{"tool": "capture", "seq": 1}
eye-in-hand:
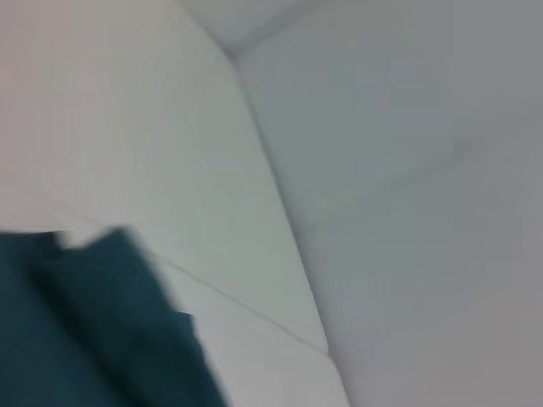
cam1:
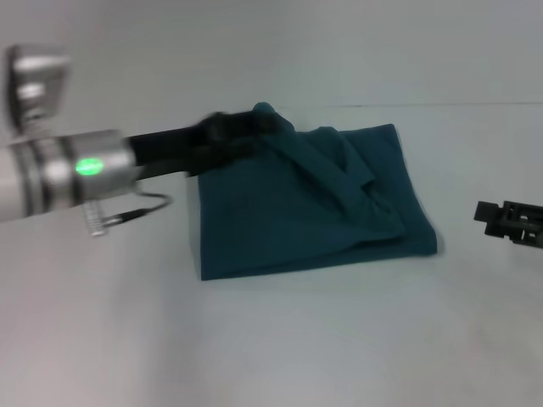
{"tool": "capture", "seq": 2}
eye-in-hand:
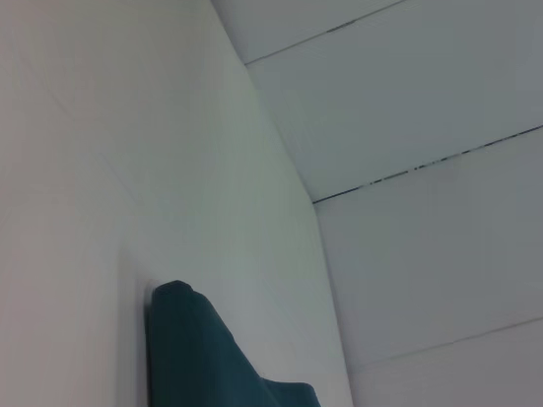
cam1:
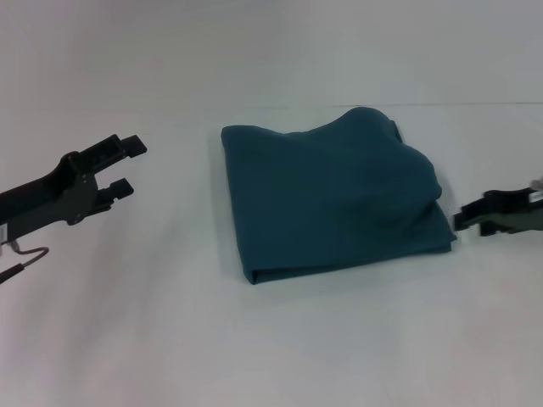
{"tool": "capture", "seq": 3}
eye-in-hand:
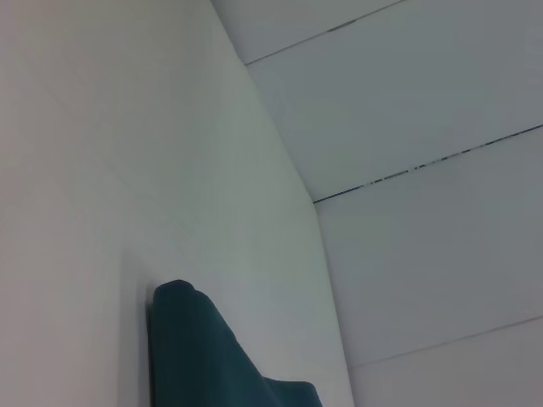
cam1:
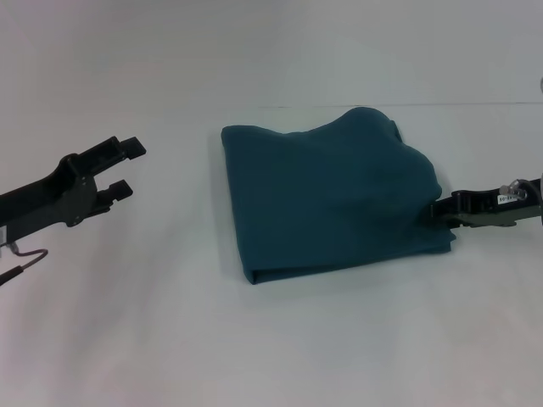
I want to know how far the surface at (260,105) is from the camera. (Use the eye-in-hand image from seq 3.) I'd say 100 cm.
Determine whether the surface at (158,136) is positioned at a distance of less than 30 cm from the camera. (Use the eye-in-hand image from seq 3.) no
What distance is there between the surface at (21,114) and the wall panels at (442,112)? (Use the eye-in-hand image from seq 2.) That's roughly 89 cm.
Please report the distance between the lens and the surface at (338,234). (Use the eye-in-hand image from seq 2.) Its depth is about 117 cm.
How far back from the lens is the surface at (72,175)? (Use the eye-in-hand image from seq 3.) Somewhere near 34 cm.
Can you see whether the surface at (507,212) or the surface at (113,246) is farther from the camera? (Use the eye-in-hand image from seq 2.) The surface at (507,212) is the farther one.
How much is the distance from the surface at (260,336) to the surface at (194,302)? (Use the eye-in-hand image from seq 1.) approx 12 cm
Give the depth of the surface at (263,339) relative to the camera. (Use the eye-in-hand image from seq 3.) The camera is 59 cm from the surface at (263,339).
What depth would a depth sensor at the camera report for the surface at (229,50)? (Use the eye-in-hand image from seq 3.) It's roughly 90 cm from the lens.
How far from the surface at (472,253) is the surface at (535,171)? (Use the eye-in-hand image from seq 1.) roughly 13 cm
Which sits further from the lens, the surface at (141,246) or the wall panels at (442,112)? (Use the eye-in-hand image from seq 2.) The more distant is the wall panels at (442,112).
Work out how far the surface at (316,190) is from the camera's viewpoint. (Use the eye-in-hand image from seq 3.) Depth: 119 cm.
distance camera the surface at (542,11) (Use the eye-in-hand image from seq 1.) Looks like 81 cm.
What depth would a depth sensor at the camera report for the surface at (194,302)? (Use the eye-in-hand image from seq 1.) It's 50 cm away.
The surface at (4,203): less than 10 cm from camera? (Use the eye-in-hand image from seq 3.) no
